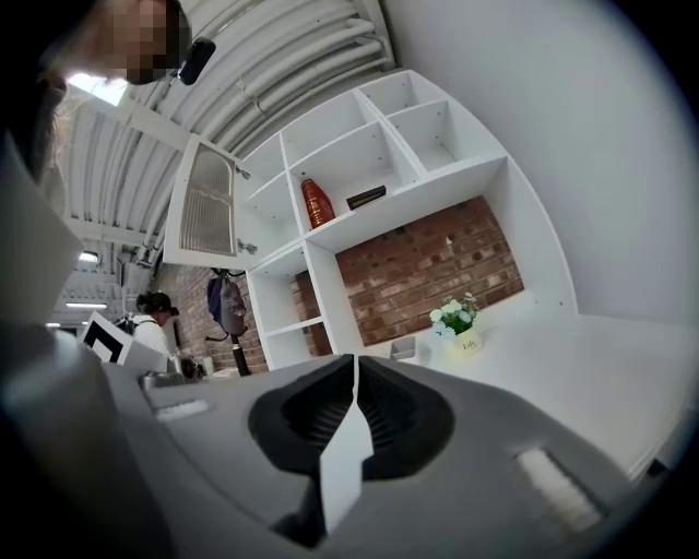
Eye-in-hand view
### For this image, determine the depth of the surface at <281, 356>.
about 586 millimeters

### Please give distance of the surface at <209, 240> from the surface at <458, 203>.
about 1032 millimeters

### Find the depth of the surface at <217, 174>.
about 562 millimeters

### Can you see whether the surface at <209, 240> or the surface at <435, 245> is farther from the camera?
the surface at <435, 245>

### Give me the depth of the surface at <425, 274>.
about 686 millimeters

